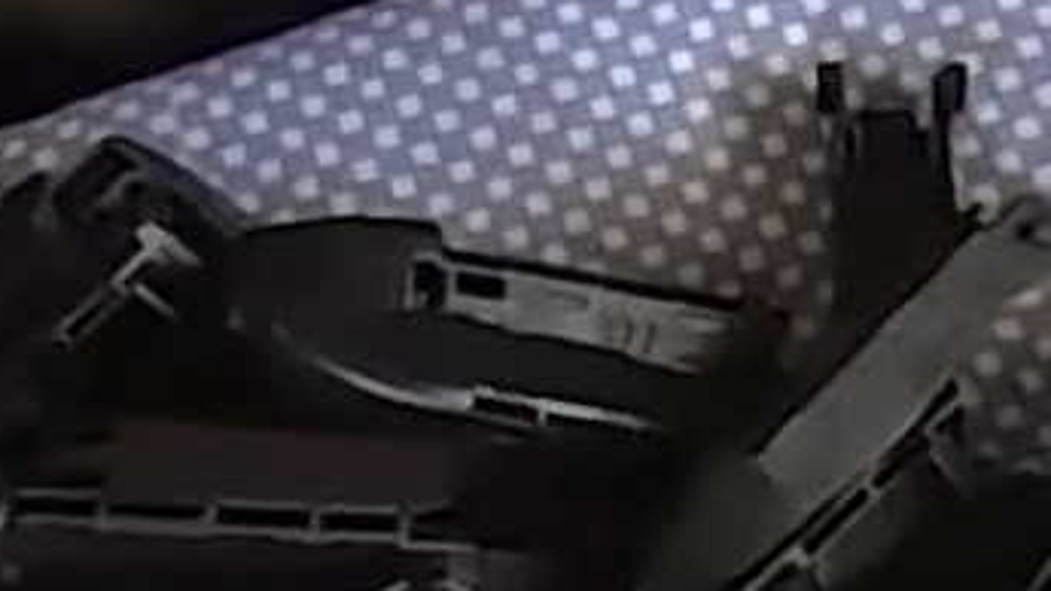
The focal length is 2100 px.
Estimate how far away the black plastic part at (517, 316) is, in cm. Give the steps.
Endpoints: (234, 268), (733, 399)
Actual size: about 5.8 cm
Size in the image = sqrt((733 - 234)^2 + (399 - 268)^2) = 516 px
Distance from the camera = focal length * actual size / size in the image = 2100 * 5.8 / 516 = 23.6 cm
